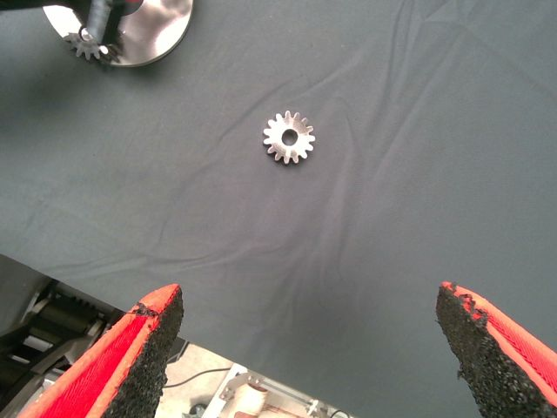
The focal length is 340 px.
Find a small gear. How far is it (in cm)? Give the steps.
Location: (292, 126)
Edges: (267, 151), (307, 125)
Span in pixels = √((307 - 267)² + (151 - 125)²) = 48 px
Actual span ≈ 4.7 cm
Distance = focal length × actual span / span in pixels = 340 × 4.7 / 48 = 33.3 cm
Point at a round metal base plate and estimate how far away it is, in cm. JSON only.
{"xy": [153, 30], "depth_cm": 31.8}
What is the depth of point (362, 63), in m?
0.350
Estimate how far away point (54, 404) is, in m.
0.060
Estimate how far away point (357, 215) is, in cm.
37.1
